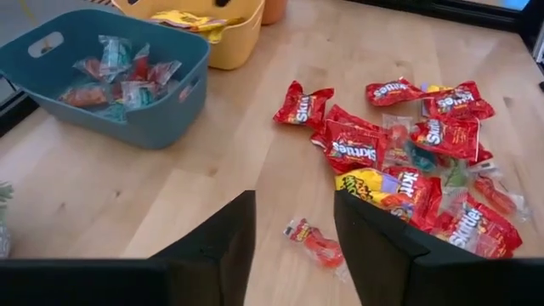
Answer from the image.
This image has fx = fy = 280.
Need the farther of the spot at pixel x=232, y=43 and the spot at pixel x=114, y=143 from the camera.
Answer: The spot at pixel x=232, y=43
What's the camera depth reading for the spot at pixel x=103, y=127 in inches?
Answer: 12.1 in
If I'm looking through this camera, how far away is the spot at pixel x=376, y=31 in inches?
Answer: 21.3 in
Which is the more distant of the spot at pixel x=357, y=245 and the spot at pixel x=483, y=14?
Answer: The spot at pixel x=483, y=14
